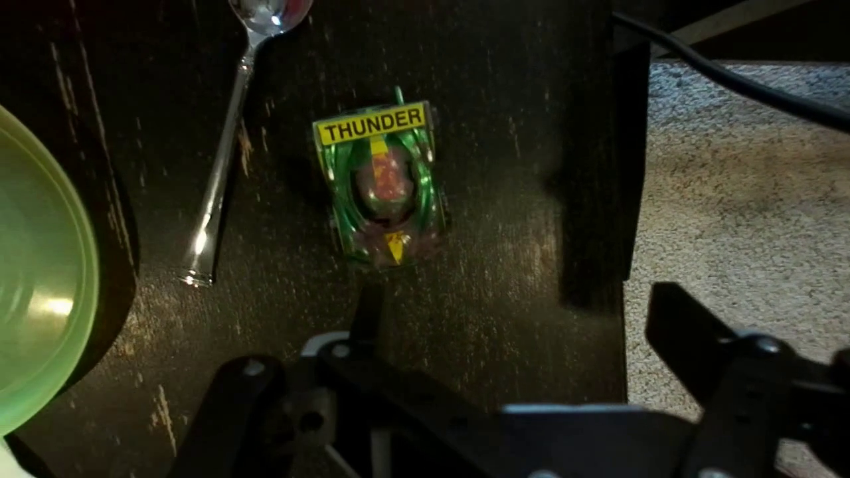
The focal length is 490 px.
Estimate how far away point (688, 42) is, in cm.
44.7
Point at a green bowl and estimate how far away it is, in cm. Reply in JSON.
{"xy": [48, 251], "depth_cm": 24.1}
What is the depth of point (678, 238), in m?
0.720
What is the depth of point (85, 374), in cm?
25.5
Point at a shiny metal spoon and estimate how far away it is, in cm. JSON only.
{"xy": [263, 22], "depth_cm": 22.8}
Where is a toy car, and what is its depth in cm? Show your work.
Pixel: (373, 141)
Edge pixels: (369, 108), (399, 265)
Span in pixels = √((399 − 369)² + (265 − 108)²) = 160 px
Actual span ≈ 7.5 cm
Depth = focal length × actual span ÷ span in pixels = 490 × 7.5 ÷ 160 = 23.0 cm
